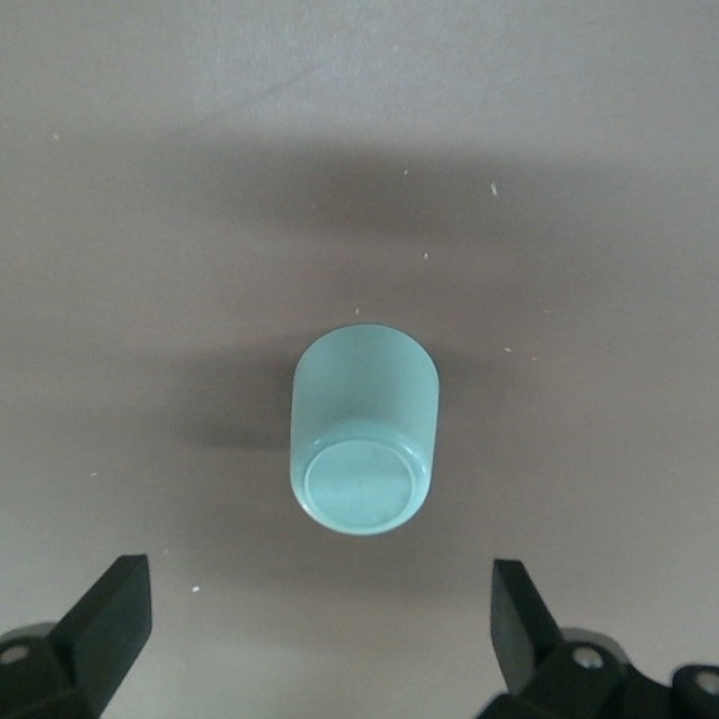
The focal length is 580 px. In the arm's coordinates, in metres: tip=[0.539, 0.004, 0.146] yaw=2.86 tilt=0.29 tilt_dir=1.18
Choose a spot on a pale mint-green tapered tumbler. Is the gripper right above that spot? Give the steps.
Pale mint-green tapered tumbler: pixel (366, 381)
Spot straight below the gripper: (339, 455)
Gap right in the image ≈ 0.010 m
Gap up in the image ≈ 0.014 m
Image right, in the arm's axes = (cos(yaw), sin(yaw)) = (cos(2.86), sin(2.86)) = (-0.961, 0.278)
Image up, in the arm's axes = (-sin(yaw), cos(yaw)) = (-0.278, -0.961)
Move = gap right * image right + gap up * image up = 0.010 * (-0.961, 0.278) + 0.014 * (-0.278, -0.961) = (-0.014, -0.011) m
New position = tip + move = (0.539, 0.004) + (-0.014, -0.011) = (0.525, -0.007) m
Distance to move = sqrt((-0.014)^2 + (-0.011)^2) = 0.018 m
Lined up (within 0.02 m)? 0.018 < 0.02, so yes
